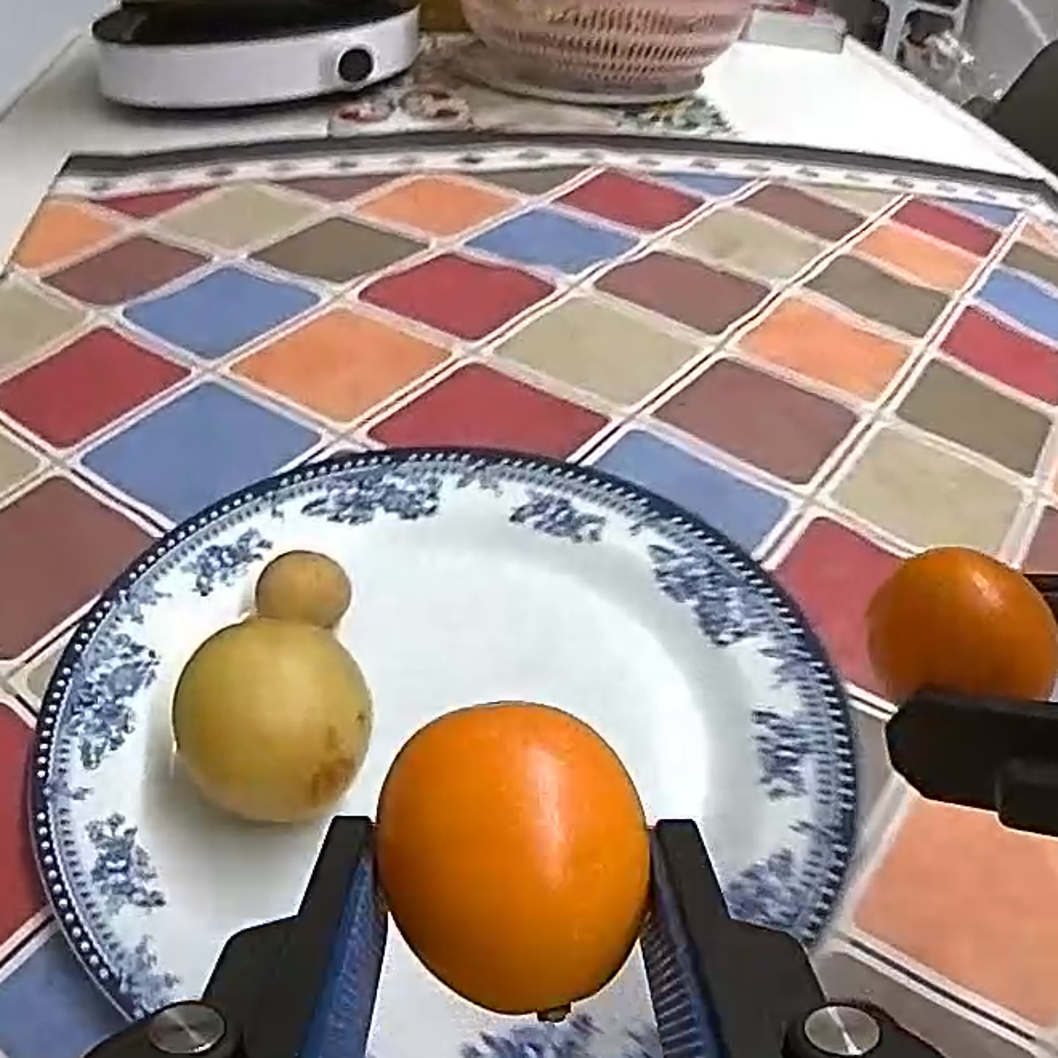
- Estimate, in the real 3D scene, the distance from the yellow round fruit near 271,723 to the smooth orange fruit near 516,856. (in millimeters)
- 120 millimeters
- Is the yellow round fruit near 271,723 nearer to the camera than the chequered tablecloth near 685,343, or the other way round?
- The yellow round fruit
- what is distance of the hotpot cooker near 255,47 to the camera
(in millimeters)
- 556 millimeters
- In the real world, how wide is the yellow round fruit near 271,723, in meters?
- 0.046 meters
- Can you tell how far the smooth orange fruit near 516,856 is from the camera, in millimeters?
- 107 millimeters
